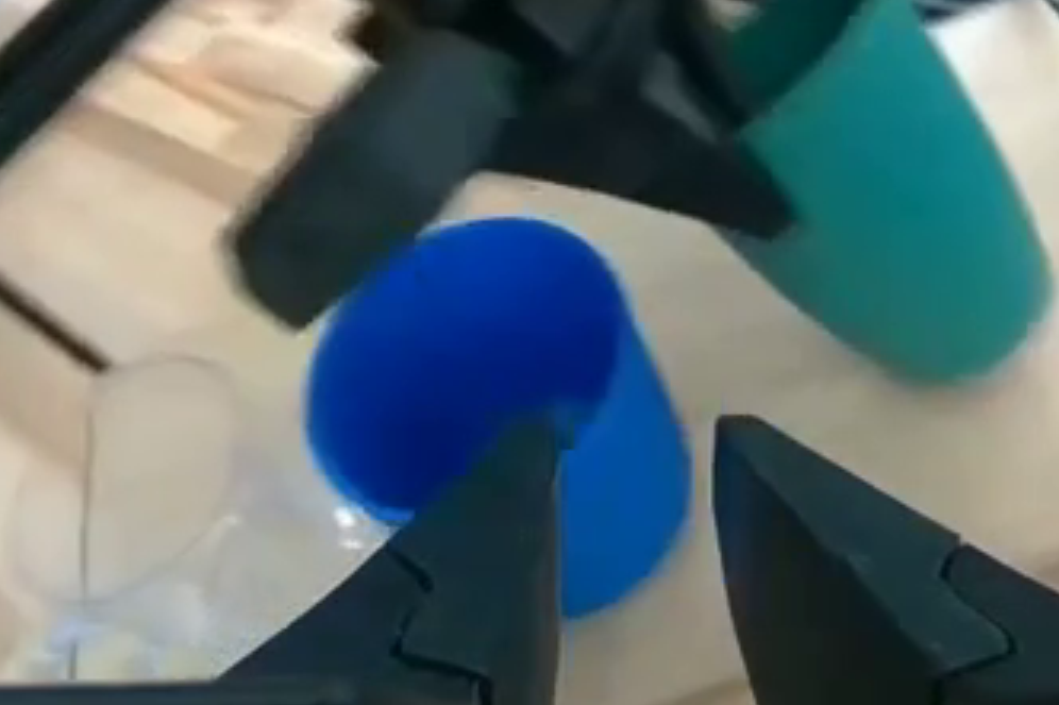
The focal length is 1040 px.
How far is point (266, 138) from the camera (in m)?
0.56
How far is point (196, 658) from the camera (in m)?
0.34
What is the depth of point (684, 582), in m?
0.30
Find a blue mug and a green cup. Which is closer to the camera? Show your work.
Blue mug: pixel (480, 336), depth ≈ 30.0 cm
Green cup: pixel (910, 266), depth ≈ 25.9 cm
Comparison: 25.9 < 30.0
Closer to the camera: green cup
